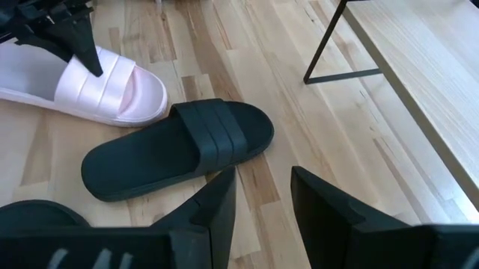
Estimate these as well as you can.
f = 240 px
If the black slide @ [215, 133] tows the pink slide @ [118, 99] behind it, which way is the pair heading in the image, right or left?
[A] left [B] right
[B]
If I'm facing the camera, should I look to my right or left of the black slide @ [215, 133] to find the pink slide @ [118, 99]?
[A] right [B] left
[A]
